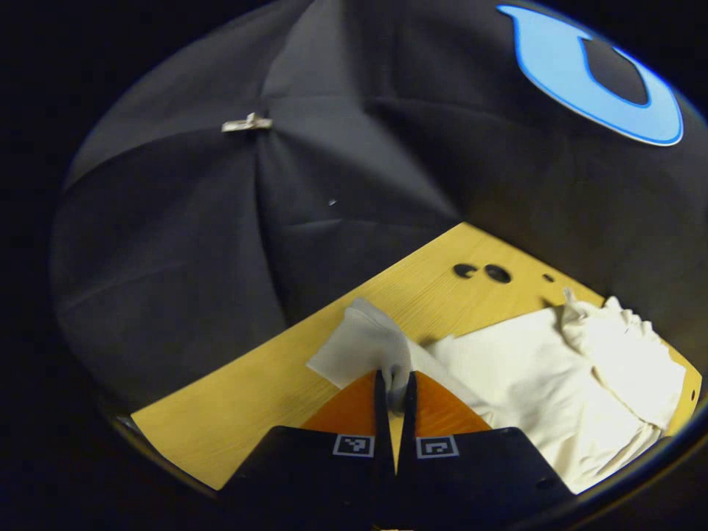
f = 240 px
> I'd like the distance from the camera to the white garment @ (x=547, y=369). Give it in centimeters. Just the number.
18.1
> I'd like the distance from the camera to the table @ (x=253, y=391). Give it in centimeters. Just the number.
18.2
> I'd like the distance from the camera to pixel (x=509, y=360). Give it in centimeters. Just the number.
20.7
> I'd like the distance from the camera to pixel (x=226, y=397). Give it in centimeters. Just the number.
17.2
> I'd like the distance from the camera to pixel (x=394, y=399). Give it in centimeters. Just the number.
10.6
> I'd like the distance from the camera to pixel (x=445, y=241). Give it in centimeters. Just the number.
42.1
